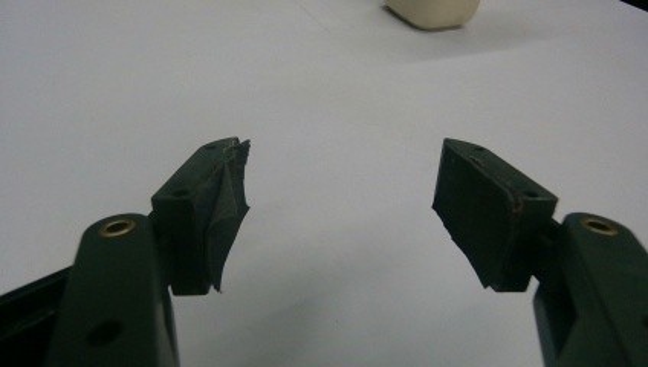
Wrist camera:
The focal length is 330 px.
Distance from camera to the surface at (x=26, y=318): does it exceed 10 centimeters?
No.
